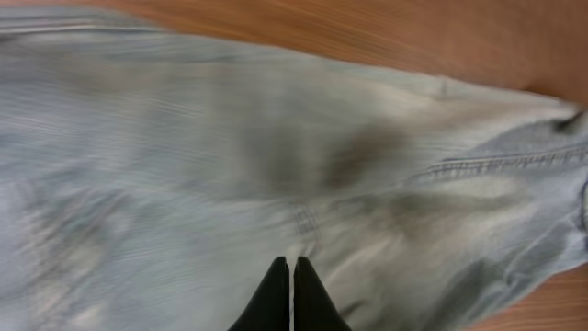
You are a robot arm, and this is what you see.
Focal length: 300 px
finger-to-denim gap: 9.2 cm
